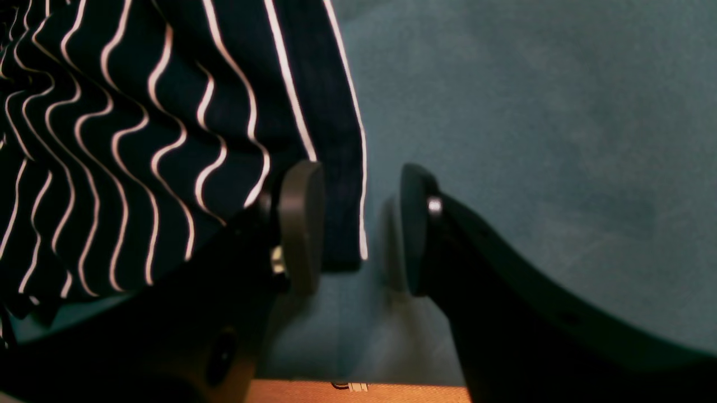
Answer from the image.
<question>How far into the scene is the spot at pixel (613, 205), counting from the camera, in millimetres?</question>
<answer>106 millimetres</answer>
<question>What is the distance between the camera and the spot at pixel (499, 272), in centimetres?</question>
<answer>6.3 centimetres</answer>
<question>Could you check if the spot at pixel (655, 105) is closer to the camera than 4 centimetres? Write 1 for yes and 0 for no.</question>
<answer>0</answer>
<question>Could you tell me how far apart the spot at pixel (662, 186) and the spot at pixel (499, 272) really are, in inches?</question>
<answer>3.3 inches</answer>
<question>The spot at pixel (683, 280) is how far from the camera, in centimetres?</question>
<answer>10.1 centimetres</answer>
